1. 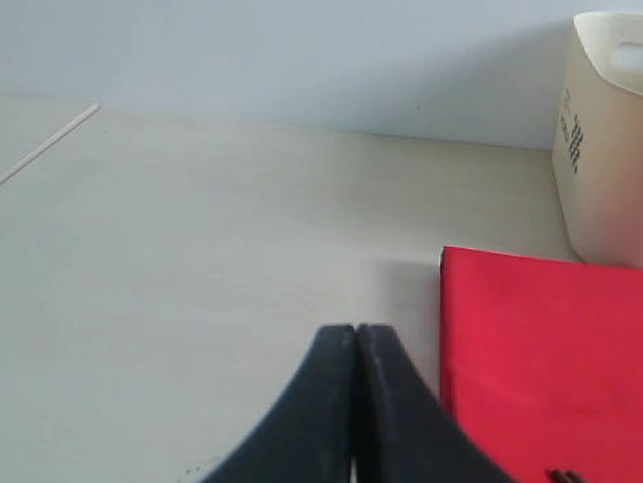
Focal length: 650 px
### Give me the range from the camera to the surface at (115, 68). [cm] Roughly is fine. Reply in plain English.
71 centimetres, roughly.

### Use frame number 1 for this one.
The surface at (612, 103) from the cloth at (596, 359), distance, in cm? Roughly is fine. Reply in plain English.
Straight line: 17 centimetres.

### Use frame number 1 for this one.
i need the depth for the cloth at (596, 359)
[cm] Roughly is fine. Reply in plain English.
It's about 39 centimetres away.

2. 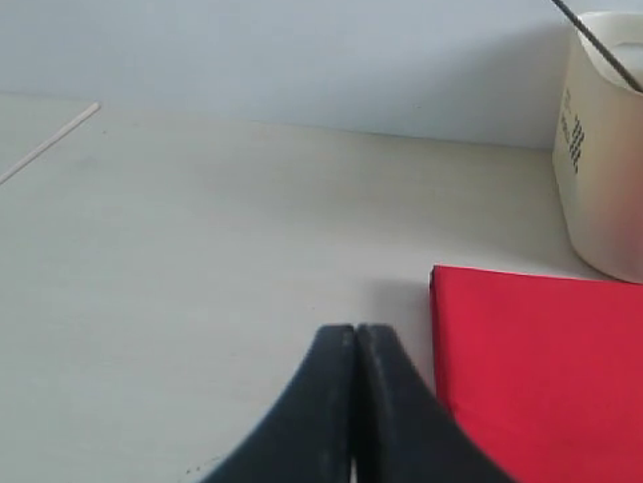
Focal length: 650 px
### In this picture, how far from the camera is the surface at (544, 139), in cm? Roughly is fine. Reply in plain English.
I'd estimate 64 centimetres.

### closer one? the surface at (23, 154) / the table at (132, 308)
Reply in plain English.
The table at (132, 308), I think.

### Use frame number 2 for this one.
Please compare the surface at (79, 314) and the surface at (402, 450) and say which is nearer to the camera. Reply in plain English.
It looks like the surface at (402, 450) is nearer.

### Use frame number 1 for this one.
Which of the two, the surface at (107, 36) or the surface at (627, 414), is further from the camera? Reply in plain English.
I think the surface at (107, 36).

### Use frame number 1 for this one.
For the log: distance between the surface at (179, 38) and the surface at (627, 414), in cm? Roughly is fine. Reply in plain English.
That's roughly 54 centimetres.

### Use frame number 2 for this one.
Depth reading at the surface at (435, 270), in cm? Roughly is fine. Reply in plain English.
It's about 44 centimetres away.

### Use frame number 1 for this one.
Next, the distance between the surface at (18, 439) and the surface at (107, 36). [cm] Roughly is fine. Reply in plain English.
I get 46 centimetres.

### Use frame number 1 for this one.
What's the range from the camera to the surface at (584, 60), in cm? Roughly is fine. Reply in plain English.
50 centimetres from the camera.

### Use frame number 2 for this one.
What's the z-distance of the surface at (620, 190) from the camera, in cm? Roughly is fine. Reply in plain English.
Approximately 44 centimetres.

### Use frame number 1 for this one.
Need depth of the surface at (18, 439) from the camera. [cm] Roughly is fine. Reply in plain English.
Roughly 36 centimetres.

